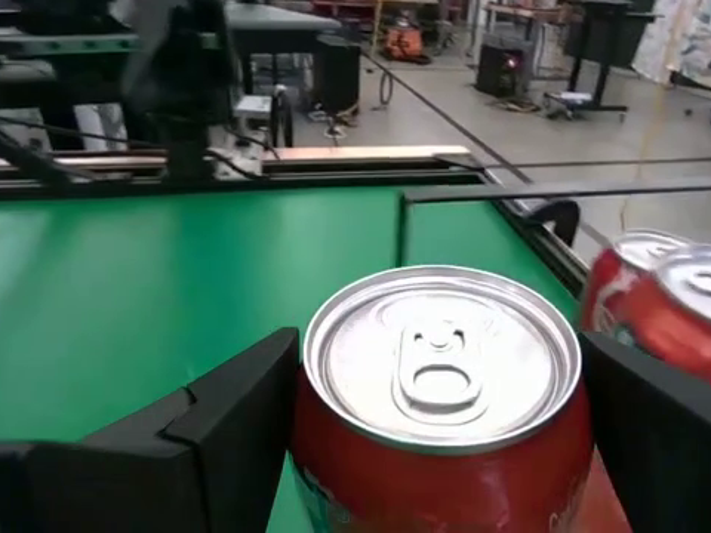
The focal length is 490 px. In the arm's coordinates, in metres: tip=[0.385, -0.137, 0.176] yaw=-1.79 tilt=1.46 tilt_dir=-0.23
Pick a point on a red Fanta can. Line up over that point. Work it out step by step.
Red Fanta can: at (433, 369)
Where the gripper would land: (442, 350)
Offset right in the picture ≈ -0.004 m
Offset up in the picture ≈ -0.017 m
Picture right, in the arm's axes = (cos(yaw), sin(yaw)) = (cos(-1.79), sin(-1.79)) = (-0.217, -0.976)
Picture up, in the arm's axes = (-sin(yaw), cos(yaw)) = (0.976, -0.217)
Move = offset right × picture right + offset up × picture up = -0.004 × (-0.217, -0.976) + (-0.017) × (0.976, -0.217) = (-0.016, 0.008) m
Goal = tip + move = (0.385, -0.137) + (-0.016, 0.008) = (0.369, -0.129) m
Length of the move = √((-0.016)² + 0.008²) = 0.018 m
Lined up before moving (within 0.02 m)? 0.018 < 0.02, so yes
